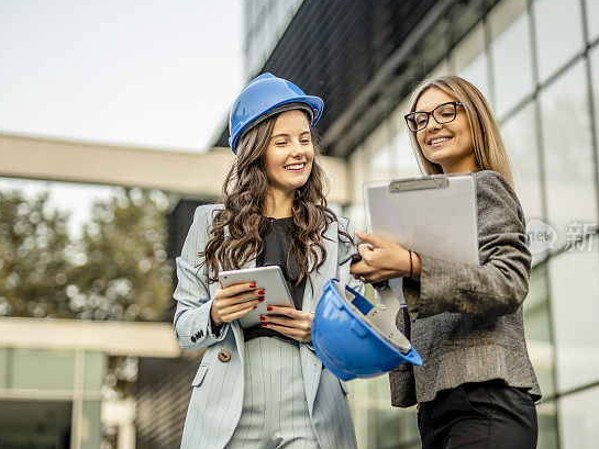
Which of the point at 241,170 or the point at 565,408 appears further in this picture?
the point at 565,408

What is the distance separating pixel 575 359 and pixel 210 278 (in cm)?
695

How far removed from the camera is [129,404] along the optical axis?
27.5 m

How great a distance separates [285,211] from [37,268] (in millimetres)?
24489

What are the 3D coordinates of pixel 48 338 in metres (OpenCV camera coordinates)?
(-4.35, 1.99, 16.57)

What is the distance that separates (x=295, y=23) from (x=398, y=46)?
4.48 ft

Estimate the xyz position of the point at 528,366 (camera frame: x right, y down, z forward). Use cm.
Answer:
(52, 32, 215)

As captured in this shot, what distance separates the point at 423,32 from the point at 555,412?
472 centimetres

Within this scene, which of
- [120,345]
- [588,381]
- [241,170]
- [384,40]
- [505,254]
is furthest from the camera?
[120,345]

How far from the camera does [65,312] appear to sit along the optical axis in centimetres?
2621

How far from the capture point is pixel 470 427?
2046 millimetres

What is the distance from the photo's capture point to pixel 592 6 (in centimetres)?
853

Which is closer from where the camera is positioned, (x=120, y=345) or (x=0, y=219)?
(x=120, y=345)

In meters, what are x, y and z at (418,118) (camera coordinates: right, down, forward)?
(0.31, -0.28, 2.44)

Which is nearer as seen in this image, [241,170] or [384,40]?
[241,170]

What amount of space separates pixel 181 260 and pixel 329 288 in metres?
0.60

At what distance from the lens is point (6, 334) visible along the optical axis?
1614cm

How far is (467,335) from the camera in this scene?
213 centimetres

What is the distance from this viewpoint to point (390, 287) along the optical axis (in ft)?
7.06

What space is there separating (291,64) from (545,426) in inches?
221

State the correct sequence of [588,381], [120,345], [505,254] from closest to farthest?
[505,254], [588,381], [120,345]

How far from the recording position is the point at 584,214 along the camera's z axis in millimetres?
8574

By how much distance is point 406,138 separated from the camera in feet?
39.5
